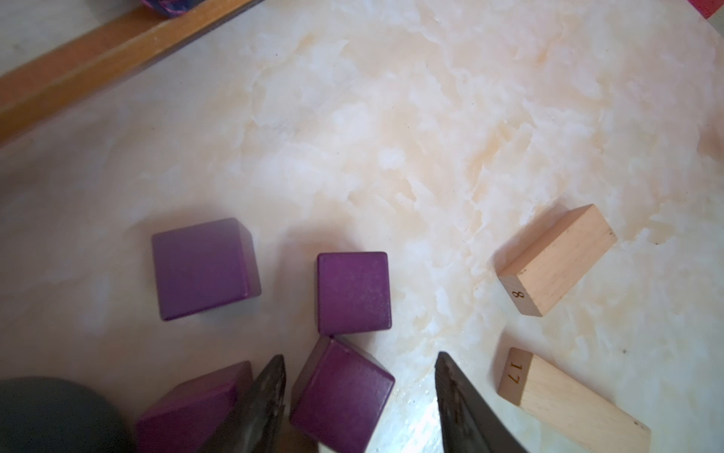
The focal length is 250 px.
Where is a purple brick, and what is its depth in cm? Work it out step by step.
Position in the image: (353, 276)
Edge pixels: (316, 294), (389, 291)
Apparent size = √((389 − 316)² + (294 − 291)²) = 73 px
Physical size ≈ 2.9 cm
Depth = focal length × physical size / apparent size = 250 × 2.9 / 73 = 9.9 cm
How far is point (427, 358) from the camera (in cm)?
12.9
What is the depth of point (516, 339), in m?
0.141
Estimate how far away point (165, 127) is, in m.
0.127
